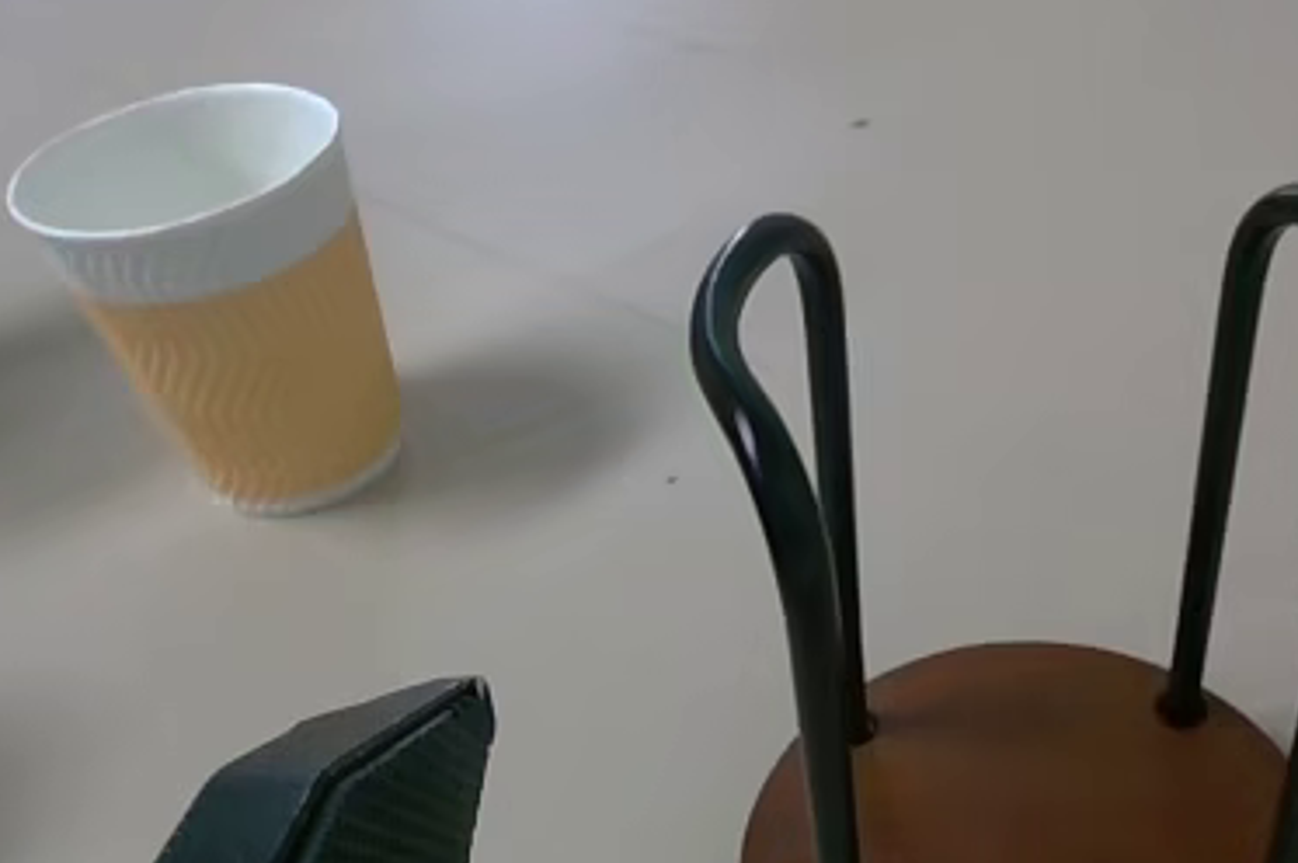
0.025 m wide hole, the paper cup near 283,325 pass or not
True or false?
False

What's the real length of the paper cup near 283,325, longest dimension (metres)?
0.103 m

